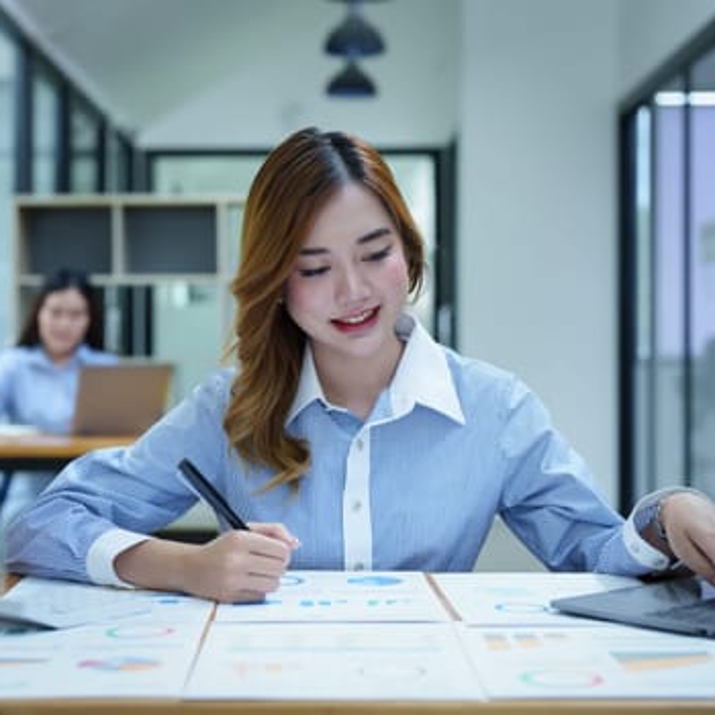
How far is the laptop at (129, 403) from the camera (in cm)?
420.7
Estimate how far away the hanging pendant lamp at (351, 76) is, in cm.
772.3
